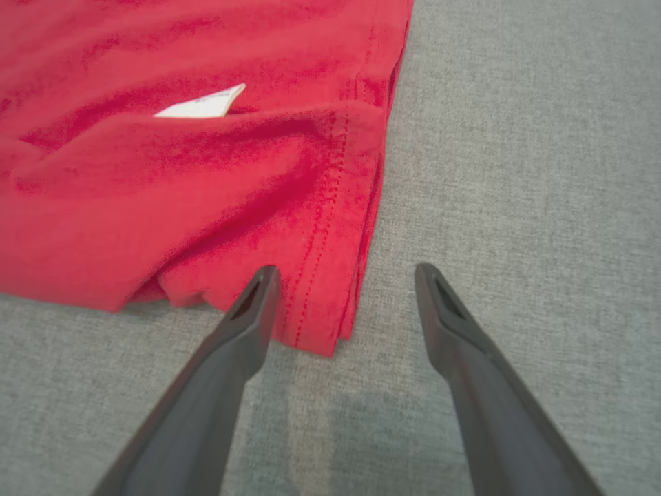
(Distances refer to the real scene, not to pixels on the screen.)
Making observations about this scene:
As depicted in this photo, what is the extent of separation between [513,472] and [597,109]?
0.17 meters

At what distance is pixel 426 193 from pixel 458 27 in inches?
4.29

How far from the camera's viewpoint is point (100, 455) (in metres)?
0.12

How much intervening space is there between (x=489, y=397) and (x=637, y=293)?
10.1cm

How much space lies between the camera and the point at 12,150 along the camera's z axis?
0.466 feet

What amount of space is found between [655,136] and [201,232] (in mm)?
200

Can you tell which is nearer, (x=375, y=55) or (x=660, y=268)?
(x=660, y=268)

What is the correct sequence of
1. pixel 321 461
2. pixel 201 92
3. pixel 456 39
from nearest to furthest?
pixel 321 461, pixel 201 92, pixel 456 39

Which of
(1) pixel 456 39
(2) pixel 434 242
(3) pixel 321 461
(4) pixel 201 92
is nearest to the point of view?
(3) pixel 321 461

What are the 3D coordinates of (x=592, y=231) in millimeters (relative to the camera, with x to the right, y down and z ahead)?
(104, -7, 132)

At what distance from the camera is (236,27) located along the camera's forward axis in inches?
6.73

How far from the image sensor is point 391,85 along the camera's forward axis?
160mm

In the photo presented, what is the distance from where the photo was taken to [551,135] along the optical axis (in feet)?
0.49

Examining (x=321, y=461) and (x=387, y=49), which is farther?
(x=387, y=49)

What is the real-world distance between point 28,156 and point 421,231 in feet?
0.55

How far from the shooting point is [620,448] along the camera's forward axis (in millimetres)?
107

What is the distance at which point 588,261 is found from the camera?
128 mm

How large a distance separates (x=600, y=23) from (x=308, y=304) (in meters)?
0.23

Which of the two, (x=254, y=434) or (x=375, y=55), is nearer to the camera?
(x=254, y=434)

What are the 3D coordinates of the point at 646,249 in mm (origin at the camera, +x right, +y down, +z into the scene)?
(124, 0, 129)

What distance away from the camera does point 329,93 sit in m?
0.15

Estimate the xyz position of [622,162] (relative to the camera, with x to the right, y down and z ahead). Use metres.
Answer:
(0.127, -0.037, 0.143)

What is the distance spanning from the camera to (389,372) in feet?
0.39
